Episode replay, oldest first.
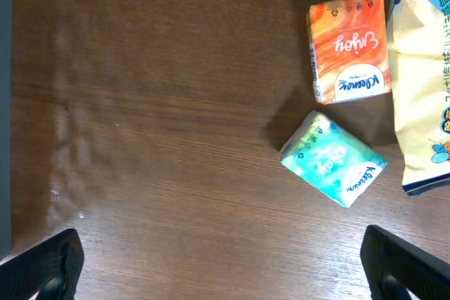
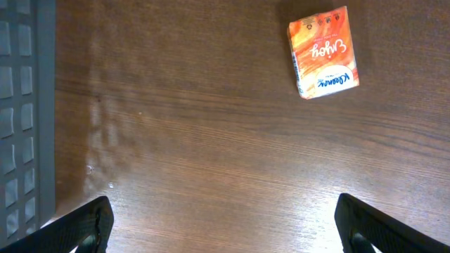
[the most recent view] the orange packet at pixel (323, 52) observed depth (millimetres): 214
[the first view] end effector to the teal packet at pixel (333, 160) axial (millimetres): 134
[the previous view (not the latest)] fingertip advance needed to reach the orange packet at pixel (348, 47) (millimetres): 152
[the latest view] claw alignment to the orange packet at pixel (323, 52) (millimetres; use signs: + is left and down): -93, -41
